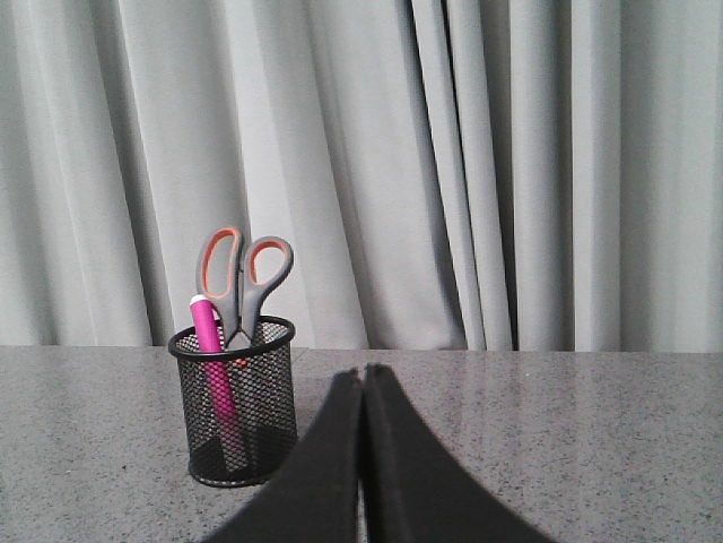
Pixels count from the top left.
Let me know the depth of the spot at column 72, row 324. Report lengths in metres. roughly 0.776 m
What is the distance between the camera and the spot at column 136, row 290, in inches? roughly 28.2 in
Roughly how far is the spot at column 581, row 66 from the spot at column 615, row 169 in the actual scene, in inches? roughly 4.3 in
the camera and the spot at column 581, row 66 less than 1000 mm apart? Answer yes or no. yes
